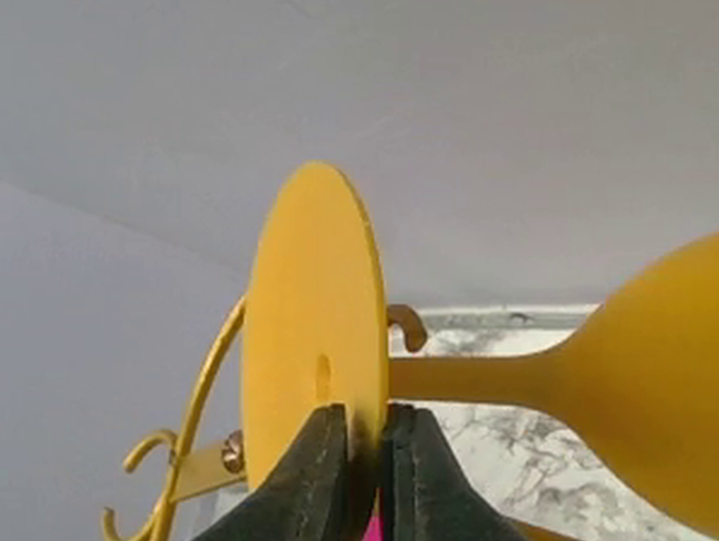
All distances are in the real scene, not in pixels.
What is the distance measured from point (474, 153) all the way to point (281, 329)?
0.32 m

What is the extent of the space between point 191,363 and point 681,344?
92.1 cm

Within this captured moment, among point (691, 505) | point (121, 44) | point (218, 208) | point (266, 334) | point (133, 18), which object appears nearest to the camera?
point (691, 505)

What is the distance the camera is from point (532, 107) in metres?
0.41

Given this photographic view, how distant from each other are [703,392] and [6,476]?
925mm

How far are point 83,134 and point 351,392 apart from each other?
24.03 inches

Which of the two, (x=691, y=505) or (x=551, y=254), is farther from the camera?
(x=551, y=254)

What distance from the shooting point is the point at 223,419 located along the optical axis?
3.455 ft

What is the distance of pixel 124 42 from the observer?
1.661 ft

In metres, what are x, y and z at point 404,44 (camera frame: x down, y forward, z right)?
(-0.093, 0.395, 0.019)

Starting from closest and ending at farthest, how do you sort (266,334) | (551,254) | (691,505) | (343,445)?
(343,445), (691,505), (266,334), (551,254)

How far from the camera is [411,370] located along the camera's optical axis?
0.16 meters

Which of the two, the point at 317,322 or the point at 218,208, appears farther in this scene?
the point at 218,208

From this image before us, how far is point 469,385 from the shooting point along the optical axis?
0.542 feet

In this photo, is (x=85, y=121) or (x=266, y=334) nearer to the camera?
(x=266, y=334)

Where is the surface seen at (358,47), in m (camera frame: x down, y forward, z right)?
(-0.096, 0.413, 0.000)

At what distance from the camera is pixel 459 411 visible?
79.4cm

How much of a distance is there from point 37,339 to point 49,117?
356 mm

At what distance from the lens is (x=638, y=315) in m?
0.17

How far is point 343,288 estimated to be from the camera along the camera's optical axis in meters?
0.15

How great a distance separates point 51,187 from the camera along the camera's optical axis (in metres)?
0.94

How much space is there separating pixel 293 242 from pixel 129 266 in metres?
0.87

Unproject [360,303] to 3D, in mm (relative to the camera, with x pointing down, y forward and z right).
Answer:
(5, 143, 0)
